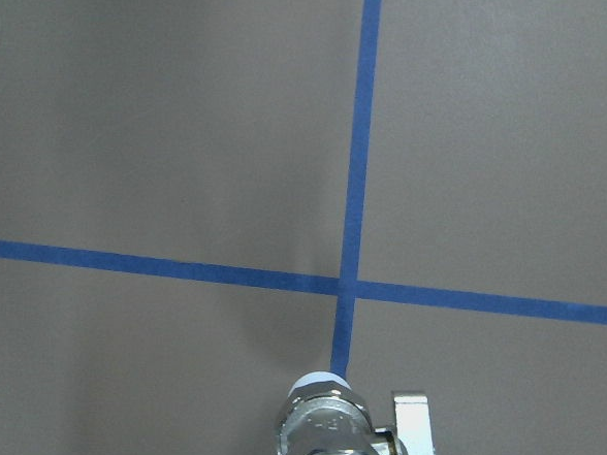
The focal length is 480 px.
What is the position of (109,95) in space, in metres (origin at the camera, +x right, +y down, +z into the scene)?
(-0.112, -0.076, 0.277)

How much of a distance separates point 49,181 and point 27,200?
1.7 centimetres

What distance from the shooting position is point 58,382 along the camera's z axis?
0.897 feet

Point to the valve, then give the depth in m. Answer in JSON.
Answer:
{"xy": [324, 426], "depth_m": 0.165}

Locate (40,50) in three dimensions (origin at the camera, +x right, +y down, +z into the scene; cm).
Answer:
(-15.3, -10.3, 27.9)

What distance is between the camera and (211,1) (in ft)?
0.91

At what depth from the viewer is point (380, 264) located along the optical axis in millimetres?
269

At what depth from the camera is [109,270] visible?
0.27 m

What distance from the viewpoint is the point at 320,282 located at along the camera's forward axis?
270 millimetres

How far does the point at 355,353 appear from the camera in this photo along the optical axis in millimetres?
268

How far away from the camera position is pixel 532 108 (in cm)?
26.9

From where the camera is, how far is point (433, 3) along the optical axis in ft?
0.89

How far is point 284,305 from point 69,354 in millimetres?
126

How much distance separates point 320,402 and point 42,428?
0.18 metres

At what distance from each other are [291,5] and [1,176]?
19.5 centimetres
